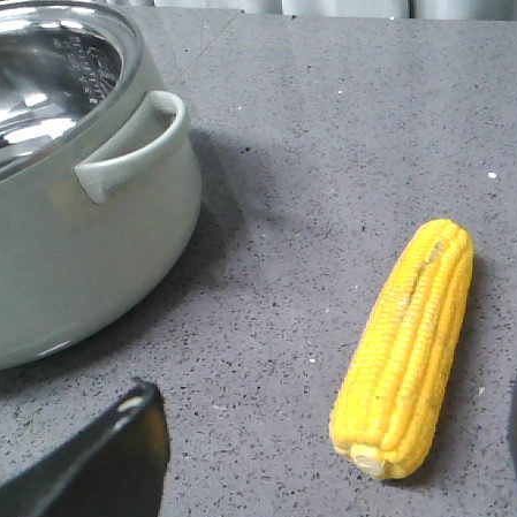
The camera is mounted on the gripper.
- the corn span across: 5 cm.
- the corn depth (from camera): 26 cm.
